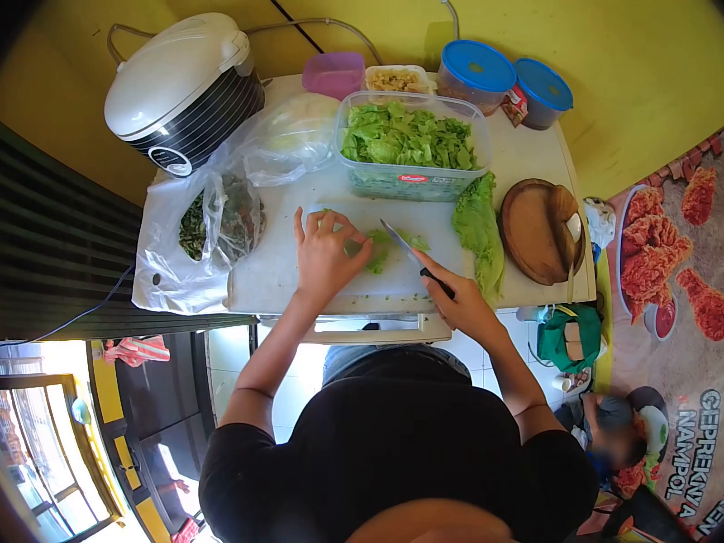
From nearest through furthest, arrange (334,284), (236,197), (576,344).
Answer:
(334,284), (236,197), (576,344)

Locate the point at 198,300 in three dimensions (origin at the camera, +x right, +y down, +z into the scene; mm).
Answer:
(-285, 50, 423)

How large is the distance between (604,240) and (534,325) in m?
0.669

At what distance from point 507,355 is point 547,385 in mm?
1325

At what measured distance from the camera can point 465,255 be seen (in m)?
0.432

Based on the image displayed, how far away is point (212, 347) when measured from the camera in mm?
1340

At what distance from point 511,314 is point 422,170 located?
128.2 centimetres

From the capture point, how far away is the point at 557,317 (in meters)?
1.113

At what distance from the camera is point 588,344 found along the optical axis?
1001 mm

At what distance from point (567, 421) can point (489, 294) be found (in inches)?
50.33

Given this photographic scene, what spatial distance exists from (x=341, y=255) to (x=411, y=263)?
0.386 feet

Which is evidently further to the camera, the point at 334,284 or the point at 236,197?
the point at 236,197

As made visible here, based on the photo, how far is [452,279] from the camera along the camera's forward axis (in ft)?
1.152

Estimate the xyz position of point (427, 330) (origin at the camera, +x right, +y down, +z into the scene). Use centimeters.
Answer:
(10.6, 9.7, 44.0)

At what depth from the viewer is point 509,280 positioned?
16.54 inches

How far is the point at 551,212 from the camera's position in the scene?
404mm

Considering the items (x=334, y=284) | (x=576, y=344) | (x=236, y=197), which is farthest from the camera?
(x=576, y=344)

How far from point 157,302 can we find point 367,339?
0.405m

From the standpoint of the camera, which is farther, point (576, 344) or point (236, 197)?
point (576, 344)

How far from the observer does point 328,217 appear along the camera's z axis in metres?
0.384

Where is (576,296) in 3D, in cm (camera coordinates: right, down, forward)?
(40.2, 4.9, 41.0)

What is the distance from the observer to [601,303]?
3.731 feet
